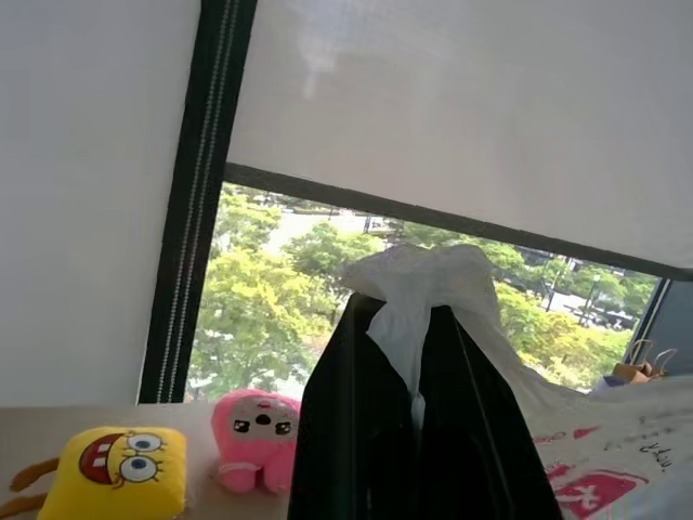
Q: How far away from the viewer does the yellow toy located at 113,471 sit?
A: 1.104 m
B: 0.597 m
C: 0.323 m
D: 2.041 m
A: C
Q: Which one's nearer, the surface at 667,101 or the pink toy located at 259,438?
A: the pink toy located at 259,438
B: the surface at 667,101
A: A
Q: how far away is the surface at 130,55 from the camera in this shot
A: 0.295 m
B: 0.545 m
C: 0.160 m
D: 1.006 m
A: B
